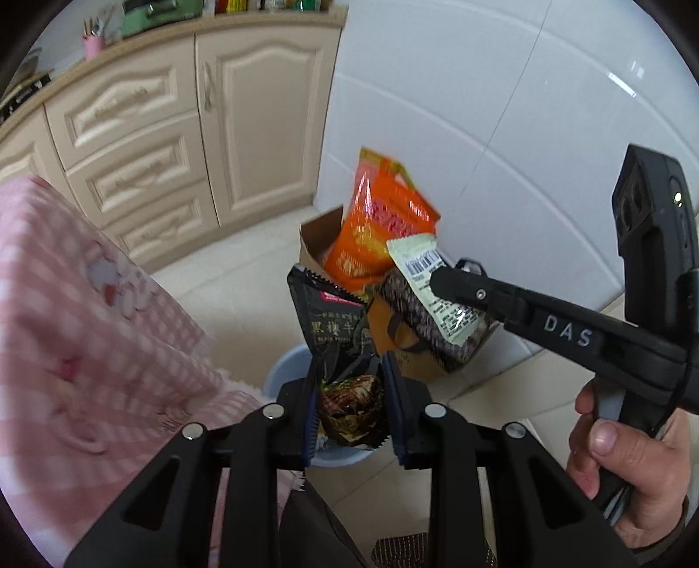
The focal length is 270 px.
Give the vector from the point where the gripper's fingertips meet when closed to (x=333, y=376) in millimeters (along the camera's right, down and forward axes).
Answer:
(-7, 0, -23)

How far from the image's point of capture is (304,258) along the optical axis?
818 millimetres

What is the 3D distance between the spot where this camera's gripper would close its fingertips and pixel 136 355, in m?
0.142

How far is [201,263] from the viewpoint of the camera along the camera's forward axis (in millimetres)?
858

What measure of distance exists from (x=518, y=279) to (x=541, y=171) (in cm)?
24.4

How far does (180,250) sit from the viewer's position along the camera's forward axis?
810 millimetres

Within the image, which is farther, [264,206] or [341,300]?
[264,206]

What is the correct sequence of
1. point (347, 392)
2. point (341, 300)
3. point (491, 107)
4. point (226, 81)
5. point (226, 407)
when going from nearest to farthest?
point (347, 392) < point (341, 300) < point (226, 407) < point (491, 107) < point (226, 81)

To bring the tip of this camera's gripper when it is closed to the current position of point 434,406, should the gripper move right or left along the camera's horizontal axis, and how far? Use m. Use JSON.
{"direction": "right", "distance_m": 0.027}

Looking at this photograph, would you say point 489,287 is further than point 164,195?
No

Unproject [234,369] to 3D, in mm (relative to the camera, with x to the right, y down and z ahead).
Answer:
(-341, 223, 706)

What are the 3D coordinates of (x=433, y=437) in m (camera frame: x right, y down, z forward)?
(0.024, 0.043, 0.069)

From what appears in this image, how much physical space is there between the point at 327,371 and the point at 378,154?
0.654m

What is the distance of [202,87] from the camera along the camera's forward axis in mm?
439

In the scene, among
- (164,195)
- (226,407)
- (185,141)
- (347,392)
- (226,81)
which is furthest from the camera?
(164,195)

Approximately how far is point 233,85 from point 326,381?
2.448 feet

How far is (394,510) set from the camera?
56.5 cm

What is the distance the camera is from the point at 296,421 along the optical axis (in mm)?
76

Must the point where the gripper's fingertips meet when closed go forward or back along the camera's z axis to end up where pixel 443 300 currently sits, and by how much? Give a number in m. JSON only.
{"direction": "forward", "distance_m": 0.026}

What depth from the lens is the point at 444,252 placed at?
66.3 centimetres

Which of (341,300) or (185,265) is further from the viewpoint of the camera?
(185,265)

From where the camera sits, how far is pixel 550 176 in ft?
1.164

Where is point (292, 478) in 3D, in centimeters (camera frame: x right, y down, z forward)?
(-5.3, 16.3, 19.1)

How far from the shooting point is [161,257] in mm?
766

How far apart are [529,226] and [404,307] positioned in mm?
324

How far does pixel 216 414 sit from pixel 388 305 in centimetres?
45.6

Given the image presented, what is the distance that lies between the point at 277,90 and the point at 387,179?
0.414 meters
